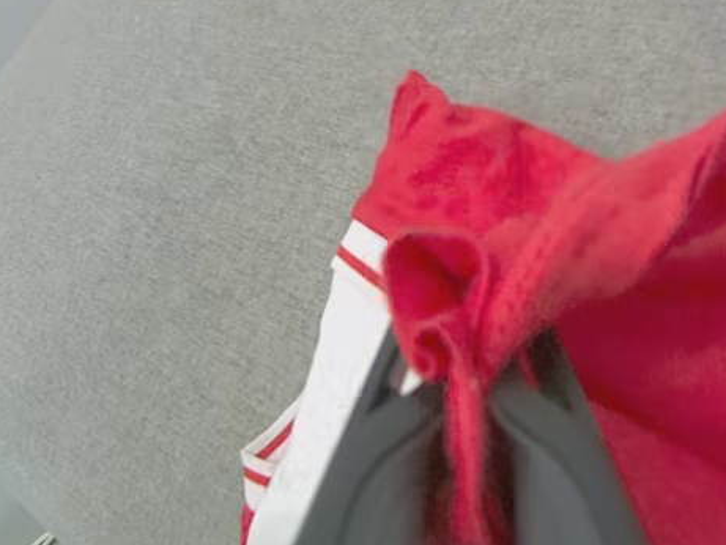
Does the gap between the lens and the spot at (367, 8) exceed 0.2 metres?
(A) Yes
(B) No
A
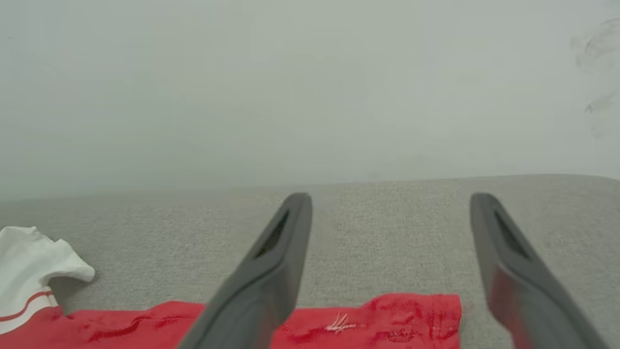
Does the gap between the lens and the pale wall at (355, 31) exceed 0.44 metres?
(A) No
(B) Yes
B
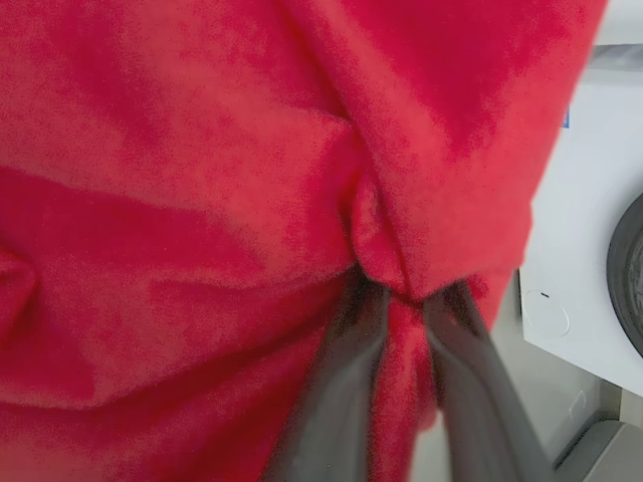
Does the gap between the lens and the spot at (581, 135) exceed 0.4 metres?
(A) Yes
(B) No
A
